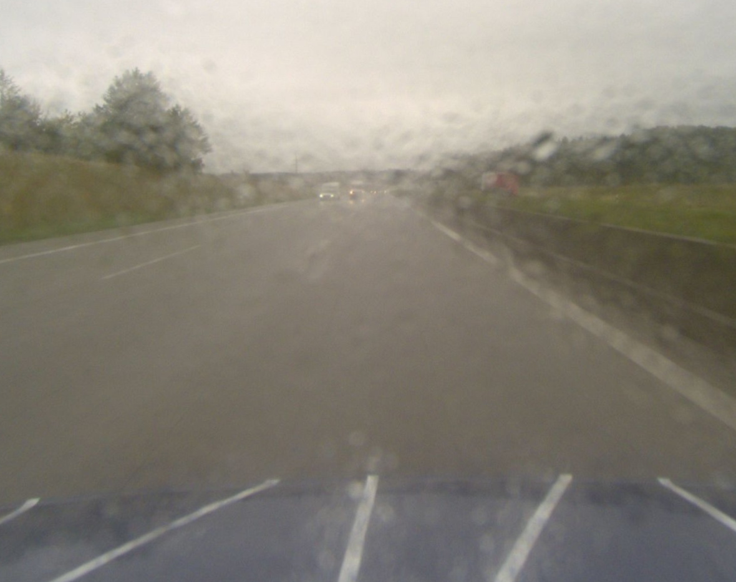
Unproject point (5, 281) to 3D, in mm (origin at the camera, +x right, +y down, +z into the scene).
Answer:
(-7069, -237, 11282)

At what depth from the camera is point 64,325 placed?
745cm

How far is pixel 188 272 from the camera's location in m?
11.5

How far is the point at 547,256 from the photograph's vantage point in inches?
400

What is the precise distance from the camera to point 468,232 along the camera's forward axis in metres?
18.2

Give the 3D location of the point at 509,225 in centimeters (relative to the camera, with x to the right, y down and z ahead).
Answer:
(331, -157, 1324)

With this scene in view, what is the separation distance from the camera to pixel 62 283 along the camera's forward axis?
35.2ft

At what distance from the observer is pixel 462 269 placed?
10.8m

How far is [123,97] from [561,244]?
49437 millimetres

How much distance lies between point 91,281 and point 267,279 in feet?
11.3

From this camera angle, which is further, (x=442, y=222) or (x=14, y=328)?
(x=442, y=222)

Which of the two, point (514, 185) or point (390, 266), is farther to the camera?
point (514, 185)

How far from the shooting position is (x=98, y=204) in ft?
106

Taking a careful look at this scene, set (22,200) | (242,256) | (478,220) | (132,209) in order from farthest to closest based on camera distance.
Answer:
(132,209), (22,200), (478,220), (242,256)

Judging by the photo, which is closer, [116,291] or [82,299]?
[82,299]

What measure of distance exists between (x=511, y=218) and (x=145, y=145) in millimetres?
48034

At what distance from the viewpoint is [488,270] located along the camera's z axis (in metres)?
10.7

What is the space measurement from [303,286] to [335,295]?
97cm

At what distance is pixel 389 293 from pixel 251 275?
3385 mm

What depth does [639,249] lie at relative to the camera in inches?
264

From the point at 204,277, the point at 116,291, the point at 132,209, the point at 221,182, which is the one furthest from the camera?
the point at 221,182

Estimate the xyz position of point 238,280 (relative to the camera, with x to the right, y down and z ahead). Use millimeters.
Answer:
(-2374, -241, 10519)

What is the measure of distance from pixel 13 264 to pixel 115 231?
34.7 feet
